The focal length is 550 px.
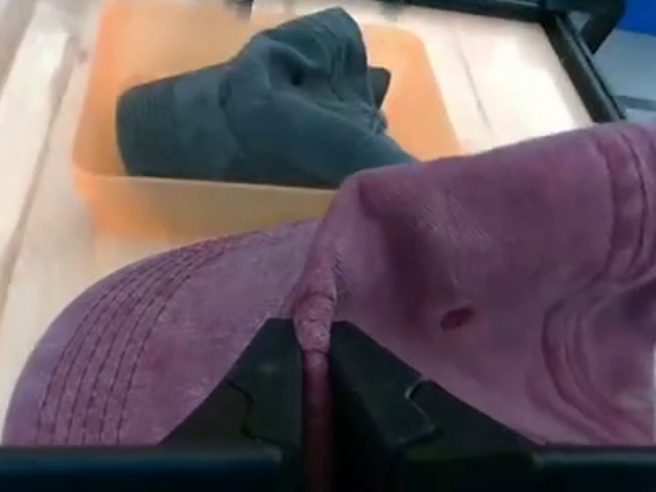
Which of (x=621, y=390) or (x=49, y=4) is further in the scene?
(x=49, y=4)

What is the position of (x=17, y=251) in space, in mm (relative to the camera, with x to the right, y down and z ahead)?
(-198, 3, 323)

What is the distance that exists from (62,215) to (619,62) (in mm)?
2567

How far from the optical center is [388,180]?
5.13 inches

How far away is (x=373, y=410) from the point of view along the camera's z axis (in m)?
0.070

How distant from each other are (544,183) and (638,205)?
2.3 cm

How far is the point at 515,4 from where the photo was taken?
2.070 ft

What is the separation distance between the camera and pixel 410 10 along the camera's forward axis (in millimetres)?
601

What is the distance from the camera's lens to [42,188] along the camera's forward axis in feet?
1.162

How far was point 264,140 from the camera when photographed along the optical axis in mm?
342

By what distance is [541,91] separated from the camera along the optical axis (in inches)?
22.49

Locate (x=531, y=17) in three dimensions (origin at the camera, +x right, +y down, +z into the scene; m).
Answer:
(0.225, -0.257, 0.643)

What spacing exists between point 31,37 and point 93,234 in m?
0.217

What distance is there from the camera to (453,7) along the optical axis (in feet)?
2.025

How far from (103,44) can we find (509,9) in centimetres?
46.1

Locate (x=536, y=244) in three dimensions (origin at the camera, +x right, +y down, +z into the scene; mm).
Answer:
(49, 0, 138)

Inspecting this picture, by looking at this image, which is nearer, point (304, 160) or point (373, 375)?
point (373, 375)

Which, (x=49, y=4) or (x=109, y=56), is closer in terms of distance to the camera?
(x=109, y=56)

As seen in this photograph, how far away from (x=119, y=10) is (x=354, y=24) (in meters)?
0.178

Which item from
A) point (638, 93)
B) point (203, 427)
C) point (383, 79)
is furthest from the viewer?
point (638, 93)

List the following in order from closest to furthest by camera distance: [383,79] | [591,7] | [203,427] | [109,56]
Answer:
[203,427] < [109,56] < [383,79] < [591,7]

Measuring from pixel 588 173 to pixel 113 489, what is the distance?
133 millimetres

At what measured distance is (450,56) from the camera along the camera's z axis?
0.569 metres
